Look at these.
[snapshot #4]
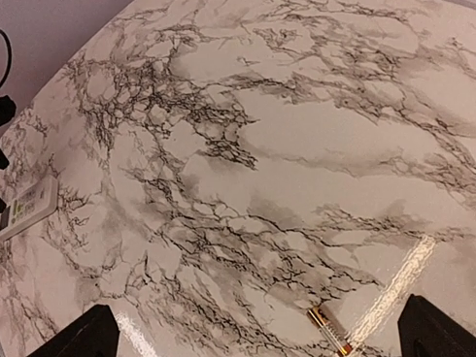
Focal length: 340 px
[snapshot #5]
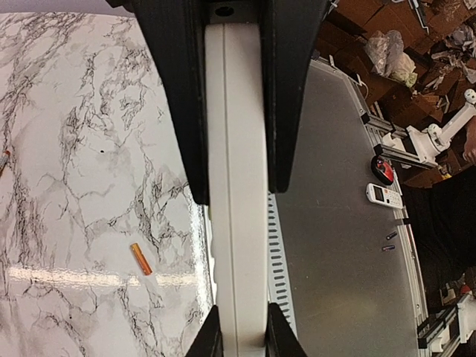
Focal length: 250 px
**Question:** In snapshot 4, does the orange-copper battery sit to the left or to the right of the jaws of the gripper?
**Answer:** right

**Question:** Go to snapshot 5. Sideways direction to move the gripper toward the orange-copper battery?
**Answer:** left

